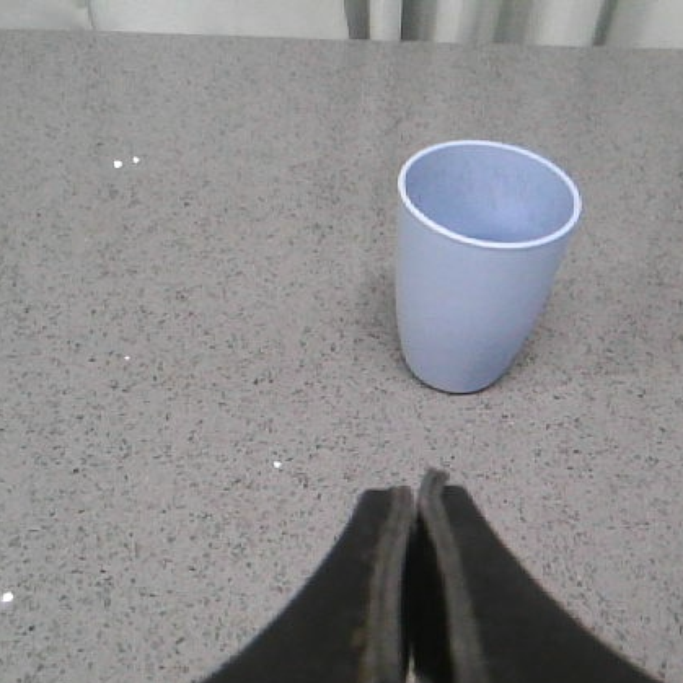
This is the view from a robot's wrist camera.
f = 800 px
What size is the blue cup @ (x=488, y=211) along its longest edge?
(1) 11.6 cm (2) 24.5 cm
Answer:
1
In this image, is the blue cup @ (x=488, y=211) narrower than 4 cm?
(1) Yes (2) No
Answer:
2
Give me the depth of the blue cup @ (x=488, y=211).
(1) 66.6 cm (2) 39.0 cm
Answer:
2
